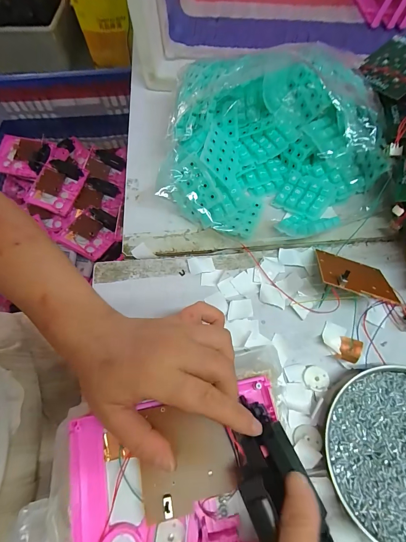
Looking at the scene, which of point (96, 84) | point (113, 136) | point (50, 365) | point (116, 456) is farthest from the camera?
point (113, 136)

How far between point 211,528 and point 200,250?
0.799ft

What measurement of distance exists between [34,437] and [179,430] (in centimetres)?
19.2

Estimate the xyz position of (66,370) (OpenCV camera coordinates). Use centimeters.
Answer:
(-17.0, 12.3, 35.9)

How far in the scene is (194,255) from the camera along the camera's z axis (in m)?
0.334

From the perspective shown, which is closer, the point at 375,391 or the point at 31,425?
the point at 375,391

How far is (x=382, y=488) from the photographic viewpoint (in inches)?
8.90

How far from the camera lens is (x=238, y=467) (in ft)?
0.723

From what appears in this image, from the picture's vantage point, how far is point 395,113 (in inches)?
12.79

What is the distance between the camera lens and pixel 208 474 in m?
0.220

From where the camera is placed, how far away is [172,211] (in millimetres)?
347

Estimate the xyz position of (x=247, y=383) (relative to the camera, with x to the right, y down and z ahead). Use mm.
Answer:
(37, 95, 245)

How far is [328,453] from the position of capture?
242 millimetres

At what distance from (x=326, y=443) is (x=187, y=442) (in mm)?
119

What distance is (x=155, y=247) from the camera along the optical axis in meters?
0.333

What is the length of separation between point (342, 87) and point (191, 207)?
212 millimetres

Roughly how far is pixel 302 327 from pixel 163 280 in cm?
15.8

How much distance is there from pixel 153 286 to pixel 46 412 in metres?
0.210

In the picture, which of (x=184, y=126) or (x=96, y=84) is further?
(x=96, y=84)

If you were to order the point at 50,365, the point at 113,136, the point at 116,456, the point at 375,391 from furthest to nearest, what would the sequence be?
the point at 113,136, the point at 50,365, the point at 375,391, the point at 116,456

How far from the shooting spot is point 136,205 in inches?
14.12

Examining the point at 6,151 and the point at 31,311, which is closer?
the point at 31,311

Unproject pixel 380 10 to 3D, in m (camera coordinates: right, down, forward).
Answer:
(0.271, -0.398, 0.442)
